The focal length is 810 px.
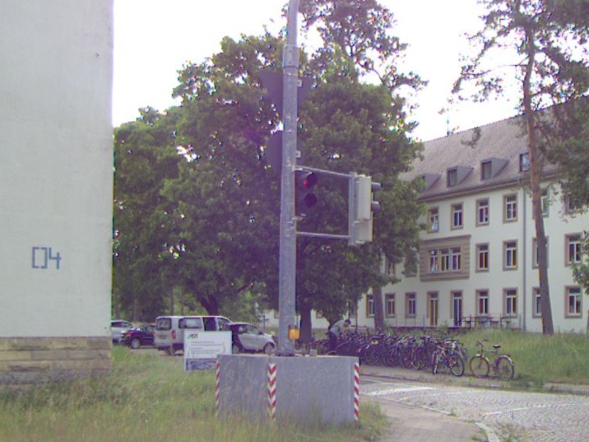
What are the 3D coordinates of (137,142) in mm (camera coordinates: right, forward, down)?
(-10537, 55061, -5008)

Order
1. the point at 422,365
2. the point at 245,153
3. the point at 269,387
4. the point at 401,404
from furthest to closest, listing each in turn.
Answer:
the point at 245,153 → the point at 422,365 → the point at 401,404 → the point at 269,387

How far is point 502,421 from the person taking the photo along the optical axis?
41.4 feet

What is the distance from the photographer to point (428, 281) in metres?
69.4

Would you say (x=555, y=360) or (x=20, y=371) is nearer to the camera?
(x=20, y=371)

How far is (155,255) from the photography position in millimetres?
53568

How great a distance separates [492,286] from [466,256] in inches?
144

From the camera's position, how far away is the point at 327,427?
972 centimetres

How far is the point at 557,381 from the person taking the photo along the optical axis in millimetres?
19291

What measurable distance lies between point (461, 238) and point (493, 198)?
4.37m

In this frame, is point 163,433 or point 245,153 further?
point 245,153

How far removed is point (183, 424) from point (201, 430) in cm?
53

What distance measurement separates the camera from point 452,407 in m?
14.5

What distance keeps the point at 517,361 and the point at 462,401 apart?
9.11 m

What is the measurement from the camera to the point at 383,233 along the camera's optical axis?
33.8 metres

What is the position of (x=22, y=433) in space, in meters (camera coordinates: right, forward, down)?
(-2.71, 7.87, 2.03)

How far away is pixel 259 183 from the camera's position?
1356 inches

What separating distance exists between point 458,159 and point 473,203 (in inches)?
292

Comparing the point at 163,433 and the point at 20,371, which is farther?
the point at 20,371

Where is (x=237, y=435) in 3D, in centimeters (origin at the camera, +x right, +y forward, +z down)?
(-59, 822, 214)

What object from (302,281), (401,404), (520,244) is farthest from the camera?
(520,244)

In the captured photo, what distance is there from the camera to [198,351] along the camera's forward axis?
20.1 m

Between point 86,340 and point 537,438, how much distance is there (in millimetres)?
11232
